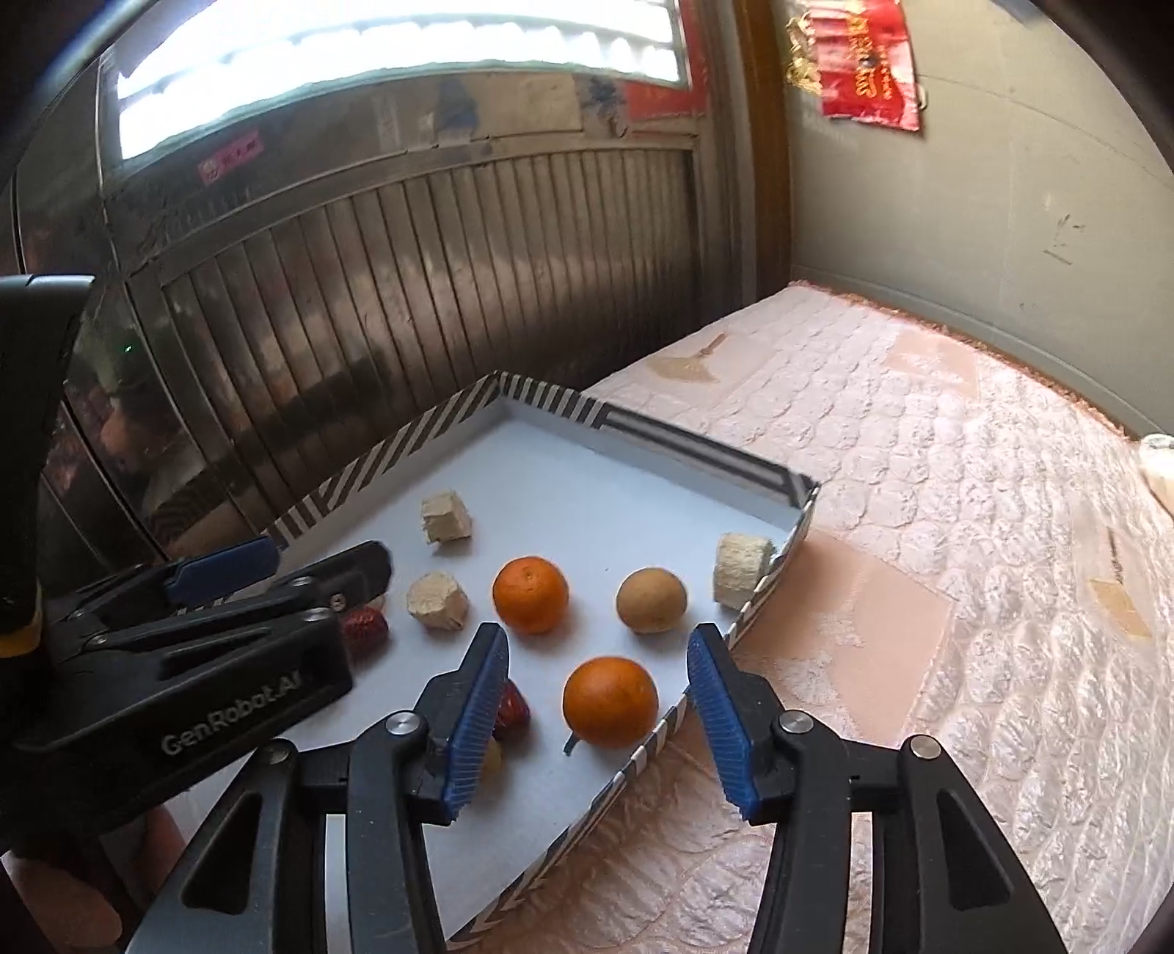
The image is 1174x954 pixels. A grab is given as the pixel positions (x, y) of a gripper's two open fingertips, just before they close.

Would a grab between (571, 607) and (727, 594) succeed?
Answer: No

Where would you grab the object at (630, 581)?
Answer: [[591, 634], [707, 596]]

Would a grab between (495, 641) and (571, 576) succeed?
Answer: Yes

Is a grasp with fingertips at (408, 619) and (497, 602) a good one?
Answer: No

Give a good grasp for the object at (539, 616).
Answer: [[478, 630], [593, 587]]

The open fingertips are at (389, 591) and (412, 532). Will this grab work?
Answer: No

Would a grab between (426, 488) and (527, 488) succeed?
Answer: No

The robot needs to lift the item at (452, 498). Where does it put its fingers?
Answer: [[417, 534], [489, 526]]

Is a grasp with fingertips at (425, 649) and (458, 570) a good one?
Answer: Yes

